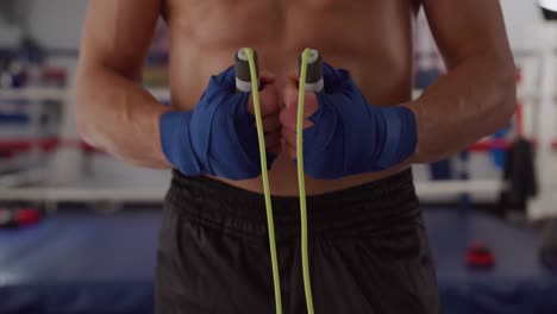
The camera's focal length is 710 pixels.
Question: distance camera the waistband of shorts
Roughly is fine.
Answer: 1.04 m

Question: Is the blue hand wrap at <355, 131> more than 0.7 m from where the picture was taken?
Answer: yes

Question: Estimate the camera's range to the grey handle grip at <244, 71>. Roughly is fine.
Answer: 0.84 m

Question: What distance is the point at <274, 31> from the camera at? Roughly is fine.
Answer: 1.07 m

